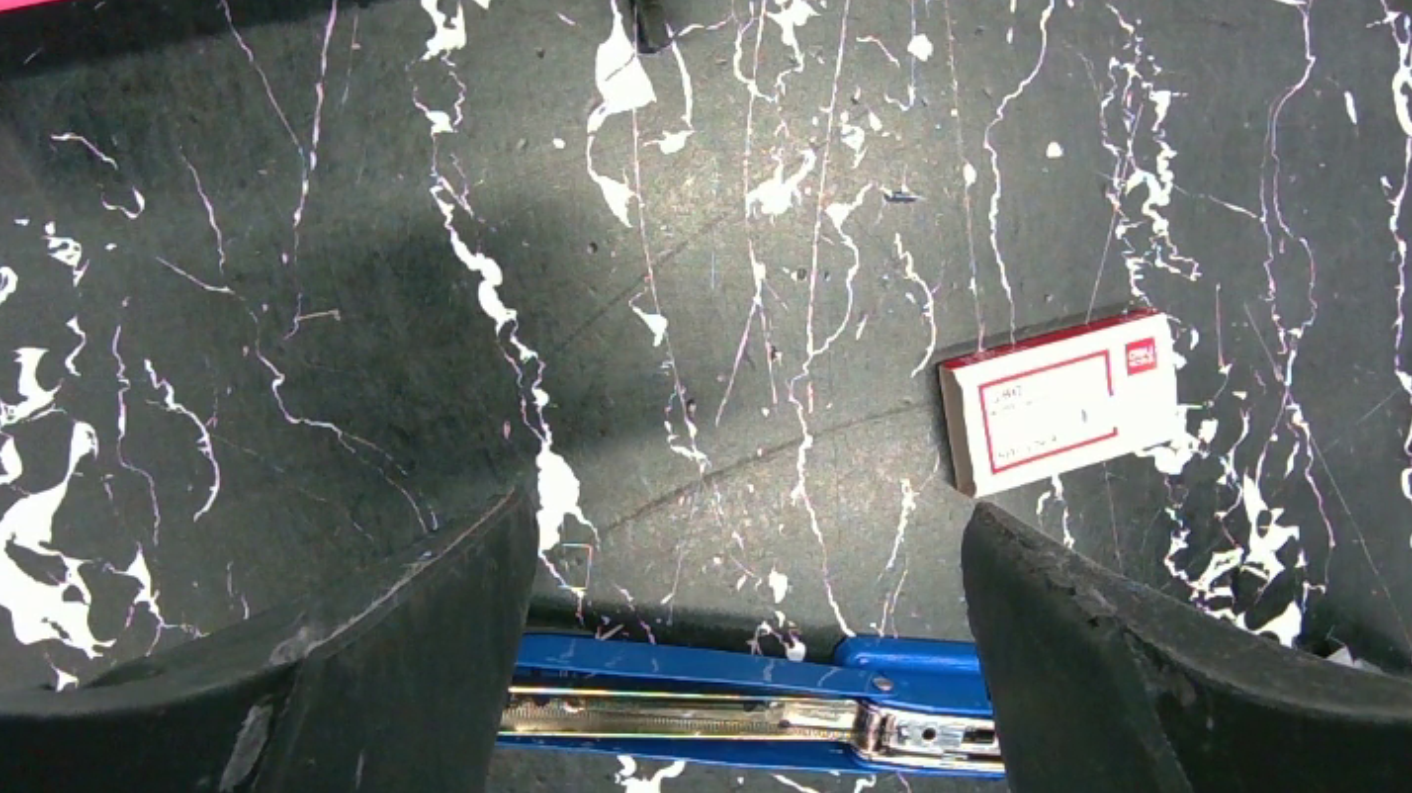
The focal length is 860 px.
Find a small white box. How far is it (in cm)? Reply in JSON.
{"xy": [1059, 402], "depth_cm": 24.3}
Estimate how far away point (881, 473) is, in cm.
24.8
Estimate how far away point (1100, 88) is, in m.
0.24
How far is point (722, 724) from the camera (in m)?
0.22
